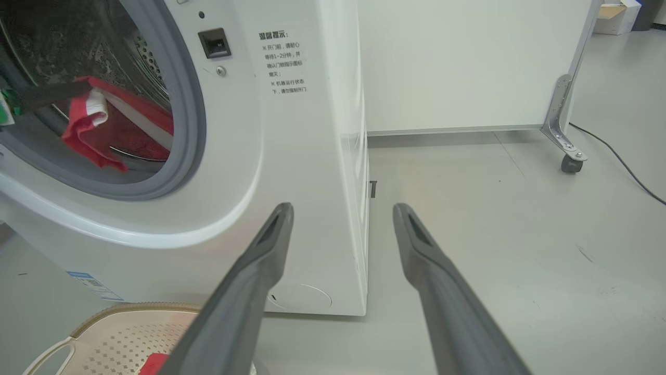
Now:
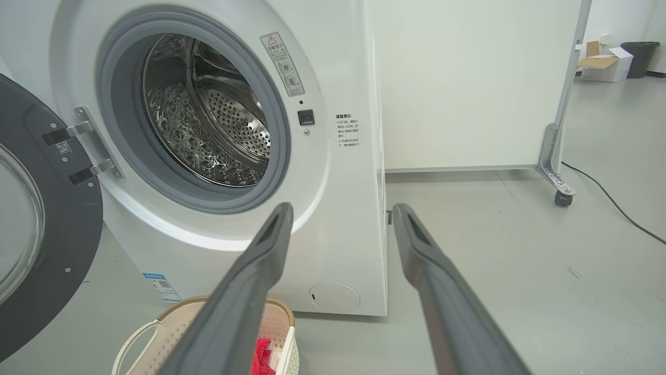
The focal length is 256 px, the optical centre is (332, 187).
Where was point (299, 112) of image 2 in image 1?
[202, 35]
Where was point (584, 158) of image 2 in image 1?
[591, 117]
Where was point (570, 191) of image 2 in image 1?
[581, 156]
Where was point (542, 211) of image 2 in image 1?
[547, 179]
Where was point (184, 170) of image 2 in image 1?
hidden
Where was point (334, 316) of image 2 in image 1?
[303, 314]
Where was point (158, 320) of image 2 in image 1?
[72, 336]
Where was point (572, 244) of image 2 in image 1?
[581, 218]
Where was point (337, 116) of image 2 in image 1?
[261, 37]
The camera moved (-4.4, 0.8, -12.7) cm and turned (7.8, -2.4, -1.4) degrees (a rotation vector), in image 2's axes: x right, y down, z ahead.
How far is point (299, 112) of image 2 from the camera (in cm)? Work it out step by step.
In image 1: (202, 35)
Lens distortion: small
With the camera's turn undone = (202, 35) rotated by (-7.8, 2.4, 1.4) degrees = (226, 79)
Parallax in x = 226 - 299 = -73 px
Pixels from centre = 226 - 332 = -106 px
Depth = (focal length · move right - pixels from centre · move ahead) / parallax = (256 · (-4.4) - (-106) · (-12.7)) / (-73) = (-1126.4 - 1346.2) / (-73) = -2472.6 / (-73) = 33.9 cm
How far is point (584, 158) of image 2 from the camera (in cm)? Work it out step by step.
In image 1: (591, 117)
Lens distortion: too large to triangulate
Estimated depth ≈ 96.9 cm
